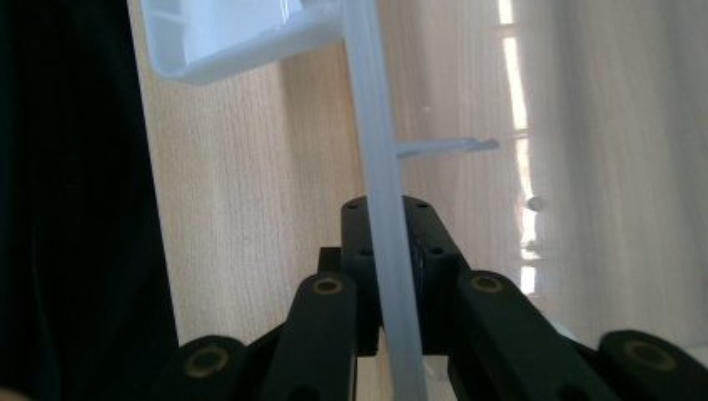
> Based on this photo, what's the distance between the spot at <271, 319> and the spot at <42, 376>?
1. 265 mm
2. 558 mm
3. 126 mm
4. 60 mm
3
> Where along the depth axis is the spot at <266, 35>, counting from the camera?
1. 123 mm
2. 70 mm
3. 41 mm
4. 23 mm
2
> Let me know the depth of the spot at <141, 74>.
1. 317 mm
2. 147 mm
2
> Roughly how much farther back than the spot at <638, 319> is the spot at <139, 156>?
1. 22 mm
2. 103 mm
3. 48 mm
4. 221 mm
3
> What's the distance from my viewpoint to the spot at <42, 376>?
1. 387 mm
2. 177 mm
2
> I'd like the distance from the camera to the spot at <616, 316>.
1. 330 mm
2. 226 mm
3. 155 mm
3
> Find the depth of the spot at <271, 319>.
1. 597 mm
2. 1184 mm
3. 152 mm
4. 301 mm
3
